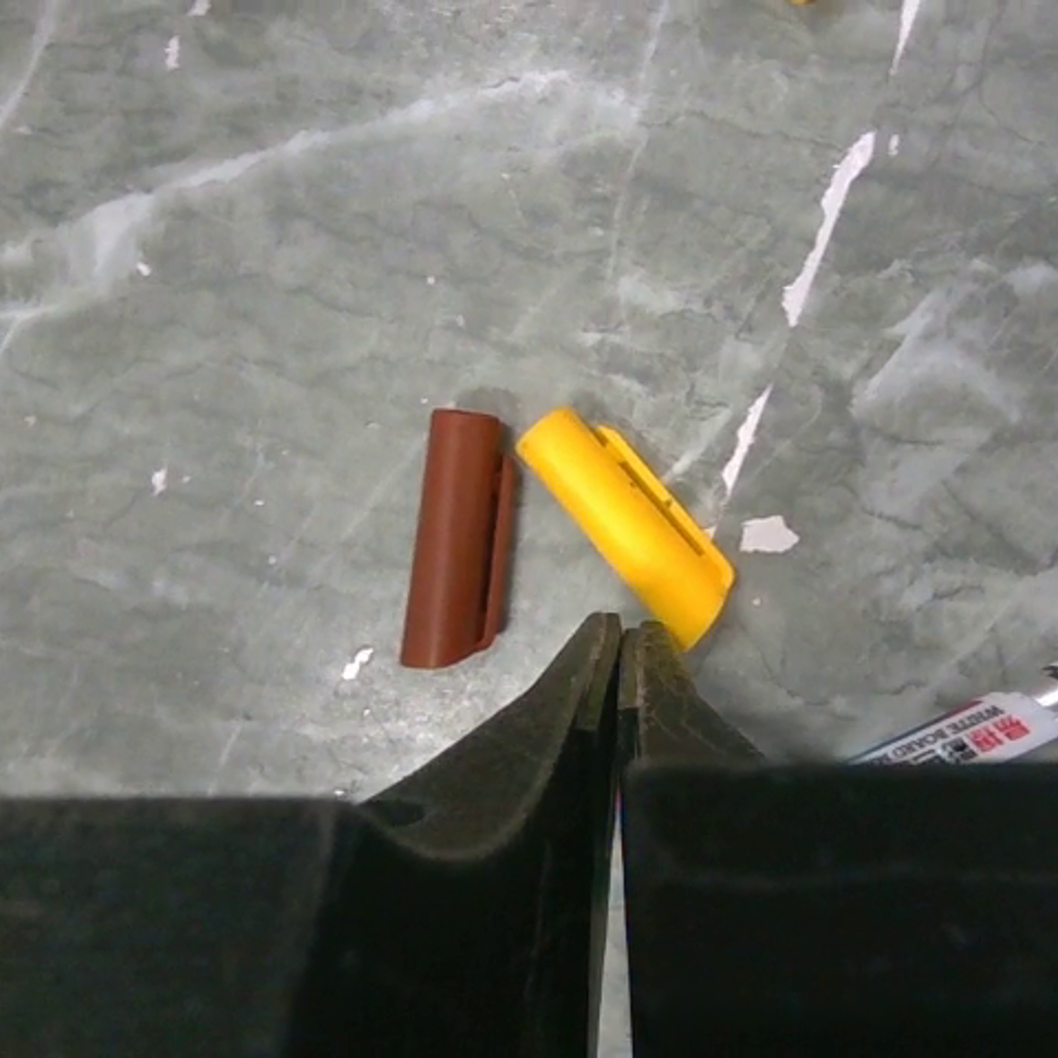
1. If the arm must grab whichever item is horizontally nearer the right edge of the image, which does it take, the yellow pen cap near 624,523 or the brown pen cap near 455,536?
The yellow pen cap.
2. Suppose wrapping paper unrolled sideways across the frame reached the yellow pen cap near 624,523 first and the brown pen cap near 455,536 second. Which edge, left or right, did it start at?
Right.
